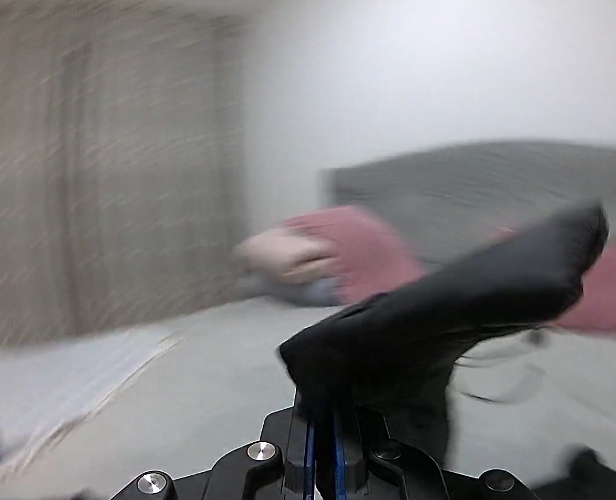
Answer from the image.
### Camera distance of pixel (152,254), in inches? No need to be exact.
Approximately 89 inches.

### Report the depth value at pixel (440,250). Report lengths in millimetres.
Approximately 1550 millimetres.

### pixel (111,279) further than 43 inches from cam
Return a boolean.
True

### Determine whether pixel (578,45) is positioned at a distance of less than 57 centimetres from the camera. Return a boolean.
False

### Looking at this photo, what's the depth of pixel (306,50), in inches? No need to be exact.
Approximately 88 inches.

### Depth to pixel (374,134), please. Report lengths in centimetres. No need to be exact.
Approximately 195 centimetres.

